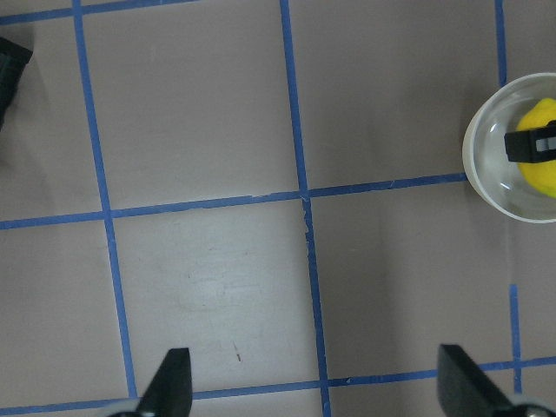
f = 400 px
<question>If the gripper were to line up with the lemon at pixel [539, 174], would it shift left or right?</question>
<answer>Right.</answer>
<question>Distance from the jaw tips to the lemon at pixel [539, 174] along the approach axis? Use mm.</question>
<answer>275 millimeters.</answer>
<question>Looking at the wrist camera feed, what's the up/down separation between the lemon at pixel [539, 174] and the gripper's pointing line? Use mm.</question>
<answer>Up 65 millimeters.</answer>
